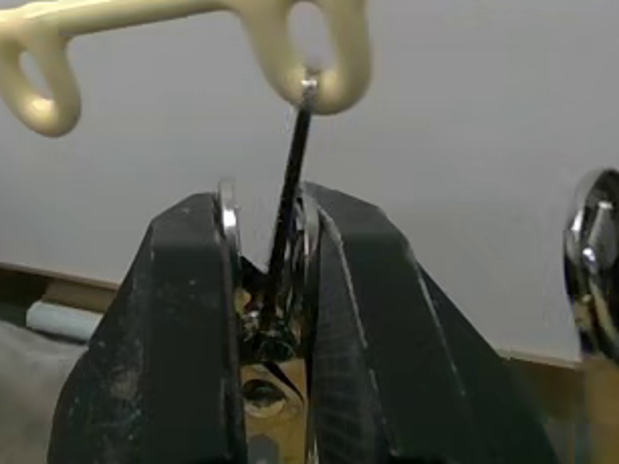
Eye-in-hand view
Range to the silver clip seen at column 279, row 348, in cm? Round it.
10 cm
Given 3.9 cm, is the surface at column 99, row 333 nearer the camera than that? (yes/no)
no
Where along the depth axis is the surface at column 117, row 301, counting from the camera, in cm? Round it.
8 cm
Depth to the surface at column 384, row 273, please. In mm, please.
81 mm
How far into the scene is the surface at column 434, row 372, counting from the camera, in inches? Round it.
3 in
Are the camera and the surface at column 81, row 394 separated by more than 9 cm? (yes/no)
no
